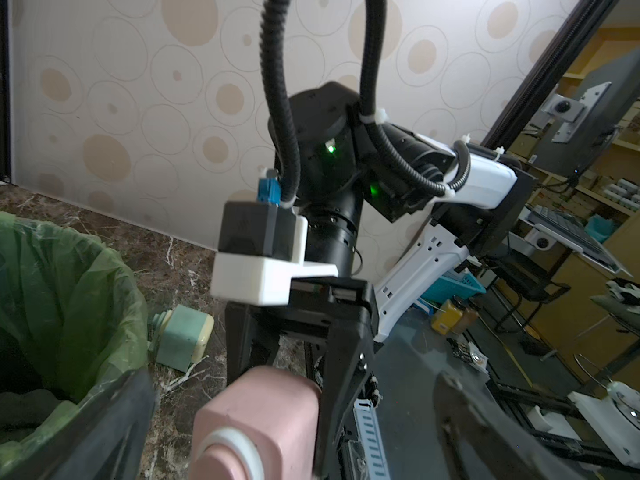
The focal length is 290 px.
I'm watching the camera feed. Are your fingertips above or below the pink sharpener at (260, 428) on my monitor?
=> In the photo, the fingertips are above the pink sharpener at (260, 428).
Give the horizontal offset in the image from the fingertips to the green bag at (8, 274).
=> That's 251 millimetres left.
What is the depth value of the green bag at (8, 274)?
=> 262 millimetres, roughly.
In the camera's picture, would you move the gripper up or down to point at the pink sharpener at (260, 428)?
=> Head down to aim at the pink sharpener at (260, 428).
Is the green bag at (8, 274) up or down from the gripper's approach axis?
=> In the tool frame, the vertical direction toward the green bag at (8, 274) is down.
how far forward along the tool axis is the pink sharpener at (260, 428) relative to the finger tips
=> The pink sharpener at (260, 428) is 20 millimetres ahead.
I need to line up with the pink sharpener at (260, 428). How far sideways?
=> For the pink sharpener at (260, 428): 14 millimetres left.
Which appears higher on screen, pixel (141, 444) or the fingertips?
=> In the photo, the fingertips appear higher than pixel (141, 444).
